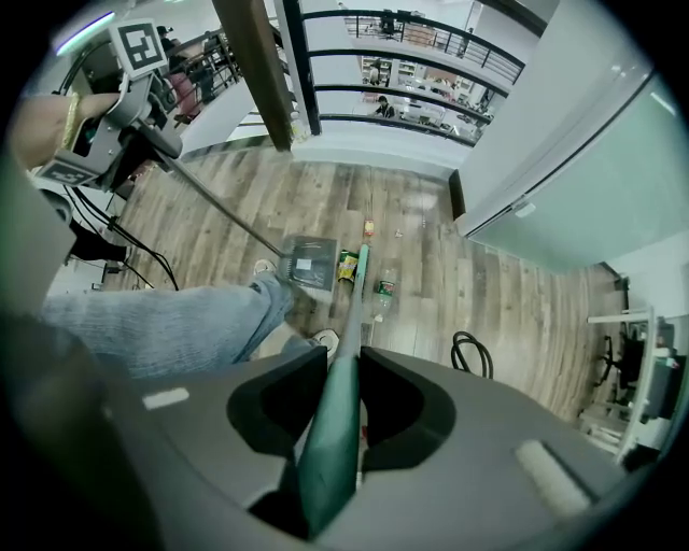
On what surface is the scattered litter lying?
On the wood-look floor.
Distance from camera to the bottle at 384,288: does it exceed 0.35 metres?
Yes
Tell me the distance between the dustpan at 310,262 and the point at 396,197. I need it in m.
0.620
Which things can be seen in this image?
The image shows a green pole, a dustpan, litter, a wood-look floor, a black railing, a person's leg in jeans, black cables and a frosted panel.
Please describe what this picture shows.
A wide-angle view from a gripper holding a green pole shows a wood-look floor with some litter, while another hand-held device holds a long-handled dustpan near a railing.
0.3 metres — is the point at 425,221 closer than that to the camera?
No
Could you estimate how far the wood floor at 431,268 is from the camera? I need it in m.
0.792
